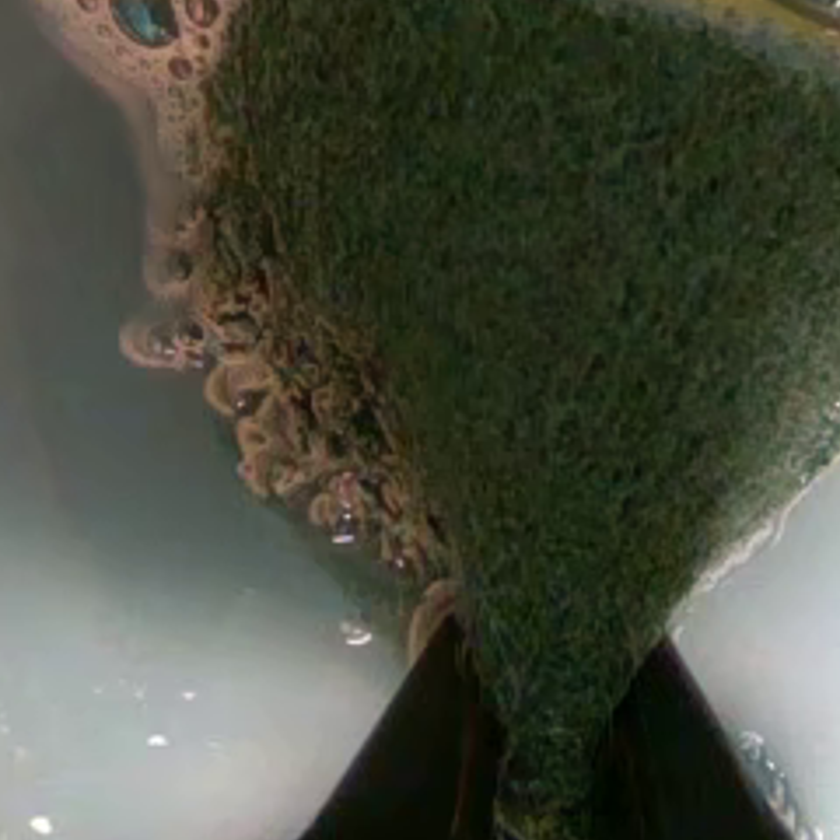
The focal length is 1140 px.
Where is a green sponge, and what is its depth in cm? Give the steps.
Location: (603, 257)
Endpoints: (242, 11), (764, 523)
Size in pixels = sqrt((764 - 242)^2 + (523 - 11)^2) = 731 px
Actual size: about 5.0 cm
Depth = focal length * actual size / size in pixels = 1140 * 5.0 / 731 = 7.8 cm
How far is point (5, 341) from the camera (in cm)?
8.7
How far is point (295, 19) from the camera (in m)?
0.076
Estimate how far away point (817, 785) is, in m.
0.112
